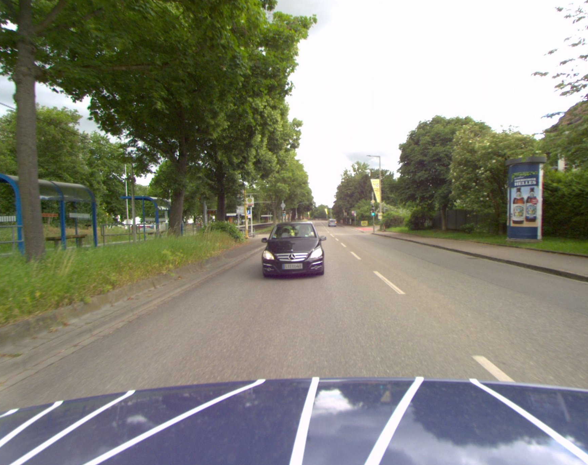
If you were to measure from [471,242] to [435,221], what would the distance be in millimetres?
16075

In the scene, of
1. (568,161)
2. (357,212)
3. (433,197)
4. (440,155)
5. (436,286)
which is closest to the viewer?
(436,286)

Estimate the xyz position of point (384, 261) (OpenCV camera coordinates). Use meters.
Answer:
(3.81, 1.18, 12.53)

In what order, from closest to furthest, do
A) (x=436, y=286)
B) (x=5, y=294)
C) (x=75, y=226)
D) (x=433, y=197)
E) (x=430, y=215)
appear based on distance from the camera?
(x=5, y=294) → (x=436, y=286) → (x=75, y=226) → (x=433, y=197) → (x=430, y=215)

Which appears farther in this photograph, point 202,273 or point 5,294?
point 202,273

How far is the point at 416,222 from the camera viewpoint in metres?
32.2

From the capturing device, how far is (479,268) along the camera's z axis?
10.2 meters

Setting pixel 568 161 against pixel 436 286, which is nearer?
pixel 436 286

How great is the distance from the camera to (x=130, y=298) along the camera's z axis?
21.3 ft

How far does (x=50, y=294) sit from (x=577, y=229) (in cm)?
1966

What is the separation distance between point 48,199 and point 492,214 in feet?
106

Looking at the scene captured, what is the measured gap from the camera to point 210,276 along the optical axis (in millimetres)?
9789

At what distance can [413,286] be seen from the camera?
7.54m

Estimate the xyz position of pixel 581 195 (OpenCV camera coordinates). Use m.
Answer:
(13.44, -1.73, 13.33)

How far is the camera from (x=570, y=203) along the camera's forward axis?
46.1 feet

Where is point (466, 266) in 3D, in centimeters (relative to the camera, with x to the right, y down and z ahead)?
(630, 123, 1078)

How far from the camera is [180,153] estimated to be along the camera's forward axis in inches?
552

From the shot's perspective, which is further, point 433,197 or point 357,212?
point 357,212

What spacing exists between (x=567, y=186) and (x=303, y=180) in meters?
31.8

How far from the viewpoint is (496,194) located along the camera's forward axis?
1922cm

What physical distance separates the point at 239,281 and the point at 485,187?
15154mm

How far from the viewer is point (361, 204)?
73335 mm

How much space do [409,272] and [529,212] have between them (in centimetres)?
819
